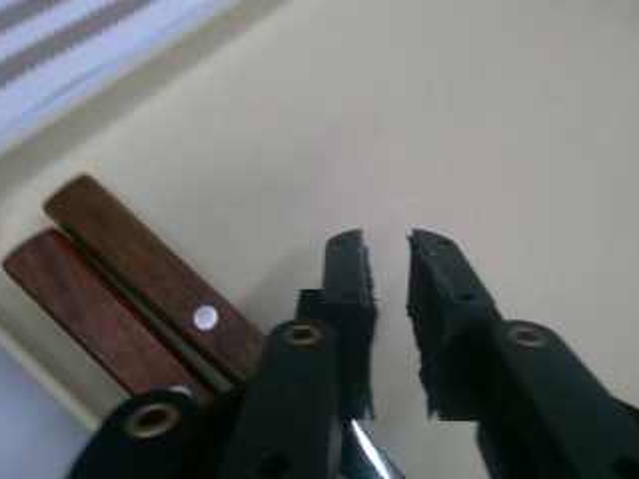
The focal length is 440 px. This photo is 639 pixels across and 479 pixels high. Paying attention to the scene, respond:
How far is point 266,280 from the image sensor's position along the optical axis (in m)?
0.134

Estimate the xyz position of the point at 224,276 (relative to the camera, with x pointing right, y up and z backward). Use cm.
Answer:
(-2.8, -1.1, -13.3)

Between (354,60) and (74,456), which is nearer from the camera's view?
(74,456)

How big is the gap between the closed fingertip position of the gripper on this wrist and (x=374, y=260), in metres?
0.027

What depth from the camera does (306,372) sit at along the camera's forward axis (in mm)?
62

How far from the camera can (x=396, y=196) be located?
151 millimetres

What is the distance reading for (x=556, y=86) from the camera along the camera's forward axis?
7.20 inches

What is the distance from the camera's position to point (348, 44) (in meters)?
0.180

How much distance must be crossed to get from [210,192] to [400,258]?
0.066 meters

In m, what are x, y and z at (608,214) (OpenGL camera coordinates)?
(0.109, 0.009, -0.156)

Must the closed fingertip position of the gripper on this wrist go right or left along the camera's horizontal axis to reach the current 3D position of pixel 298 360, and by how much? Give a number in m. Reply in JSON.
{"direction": "left", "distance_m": 0.021}

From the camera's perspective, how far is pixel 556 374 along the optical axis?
5.9 centimetres

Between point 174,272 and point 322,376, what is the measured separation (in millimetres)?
70

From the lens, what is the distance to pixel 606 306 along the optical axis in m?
0.139

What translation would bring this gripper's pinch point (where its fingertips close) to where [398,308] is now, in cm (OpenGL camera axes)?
(0.7, -1.4, -2.0)

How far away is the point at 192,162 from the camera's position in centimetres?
14.9

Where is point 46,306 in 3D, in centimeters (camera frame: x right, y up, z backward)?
(-7.0, -1.7, -11.6)

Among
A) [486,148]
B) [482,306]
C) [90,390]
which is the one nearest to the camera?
[482,306]

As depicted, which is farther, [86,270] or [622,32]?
[622,32]

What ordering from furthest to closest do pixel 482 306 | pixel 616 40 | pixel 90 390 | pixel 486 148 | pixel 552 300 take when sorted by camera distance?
pixel 616 40 → pixel 486 148 → pixel 552 300 → pixel 90 390 → pixel 482 306

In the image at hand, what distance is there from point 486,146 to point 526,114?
28 millimetres

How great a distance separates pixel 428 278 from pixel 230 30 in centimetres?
13.5

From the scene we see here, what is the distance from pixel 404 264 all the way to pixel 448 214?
0.026 meters

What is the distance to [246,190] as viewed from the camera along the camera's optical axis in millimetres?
146

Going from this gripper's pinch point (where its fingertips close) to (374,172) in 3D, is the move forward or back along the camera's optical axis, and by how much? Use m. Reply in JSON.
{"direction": "forward", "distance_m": 0.042}

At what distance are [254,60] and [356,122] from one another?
4.8 centimetres

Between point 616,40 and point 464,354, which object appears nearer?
point 464,354
